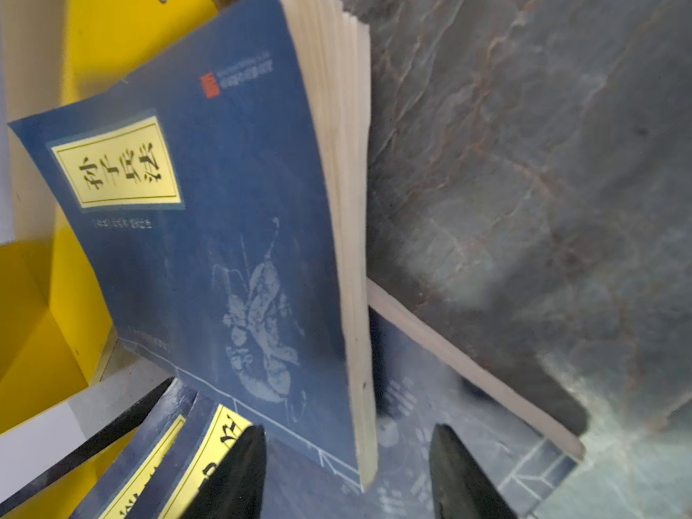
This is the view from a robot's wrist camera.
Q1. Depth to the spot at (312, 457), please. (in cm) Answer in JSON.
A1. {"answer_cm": 13.1}

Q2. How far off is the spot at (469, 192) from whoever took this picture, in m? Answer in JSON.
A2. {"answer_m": 0.099}

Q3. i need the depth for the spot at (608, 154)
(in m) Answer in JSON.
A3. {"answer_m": 0.078}

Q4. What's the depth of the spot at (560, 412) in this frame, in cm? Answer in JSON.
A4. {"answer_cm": 10.3}

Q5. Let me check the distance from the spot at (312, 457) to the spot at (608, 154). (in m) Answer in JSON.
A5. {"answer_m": 0.125}

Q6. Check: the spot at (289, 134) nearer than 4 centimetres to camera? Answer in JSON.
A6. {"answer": false}

